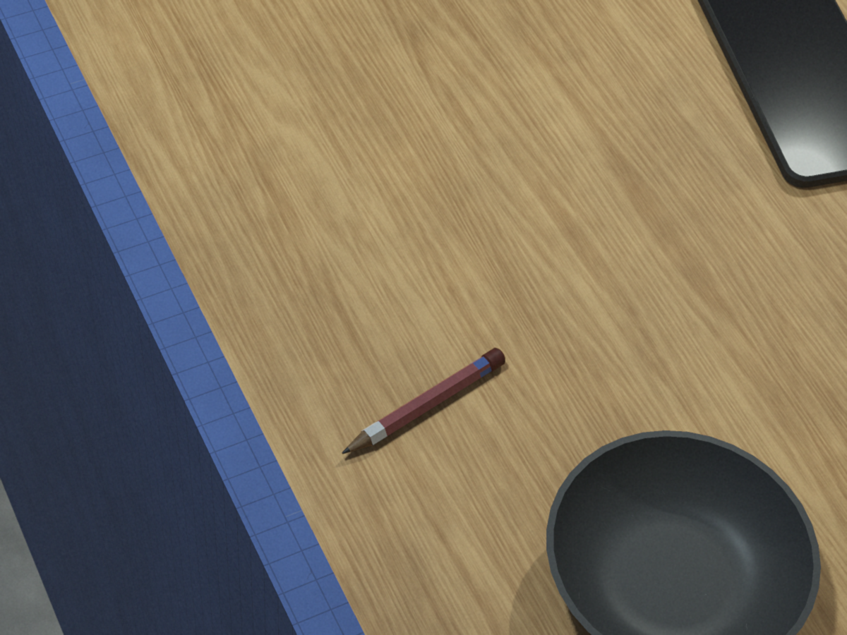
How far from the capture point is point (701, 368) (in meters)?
0.820

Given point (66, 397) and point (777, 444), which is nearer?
point (777, 444)

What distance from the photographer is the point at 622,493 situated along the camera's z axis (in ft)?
2.519

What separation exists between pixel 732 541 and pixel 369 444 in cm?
16.1

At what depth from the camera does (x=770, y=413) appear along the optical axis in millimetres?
808

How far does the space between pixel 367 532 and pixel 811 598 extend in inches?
7.29

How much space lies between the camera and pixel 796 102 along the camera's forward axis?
908 mm

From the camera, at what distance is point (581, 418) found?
80.0 centimetres

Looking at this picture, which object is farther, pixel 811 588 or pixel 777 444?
pixel 777 444

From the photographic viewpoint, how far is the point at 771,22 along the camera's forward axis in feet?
3.085

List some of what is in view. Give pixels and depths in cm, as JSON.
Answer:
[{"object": "bowl", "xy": [681, 541], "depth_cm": 76.3}]

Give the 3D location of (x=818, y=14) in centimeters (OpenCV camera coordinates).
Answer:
(20.8, -16.0, 94.6)

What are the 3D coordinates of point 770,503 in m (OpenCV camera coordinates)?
(0.147, 0.079, 0.759)

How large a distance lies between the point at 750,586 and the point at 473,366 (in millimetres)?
155

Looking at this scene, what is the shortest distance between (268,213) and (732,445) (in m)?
0.248

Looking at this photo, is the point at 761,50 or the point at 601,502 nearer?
the point at 601,502

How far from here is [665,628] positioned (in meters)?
0.739

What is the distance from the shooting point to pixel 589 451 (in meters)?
0.791
